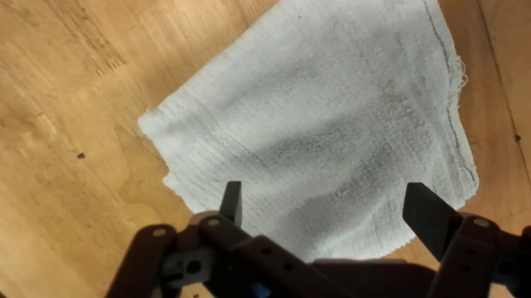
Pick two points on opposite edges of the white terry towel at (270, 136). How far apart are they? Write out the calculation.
True size ≈ 22.7 cm
Edge pixels: (160, 153), (456, 110)
Size in pixels = sqrt((456 - 160)^2 + (153 - 110)^2) = 299 px
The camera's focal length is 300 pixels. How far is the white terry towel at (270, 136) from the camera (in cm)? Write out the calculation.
Distance = focal length * true size / size in pixels = 300 * 22.7 / 299 = 22.8 cm
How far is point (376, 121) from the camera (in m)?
0.233
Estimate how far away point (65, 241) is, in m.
0.262
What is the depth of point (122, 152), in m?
0.237
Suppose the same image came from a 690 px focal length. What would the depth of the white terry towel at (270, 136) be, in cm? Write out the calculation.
Distance = focal length * true size / size in pixels = 690 * 22.7 / 299 = 52.4 cm
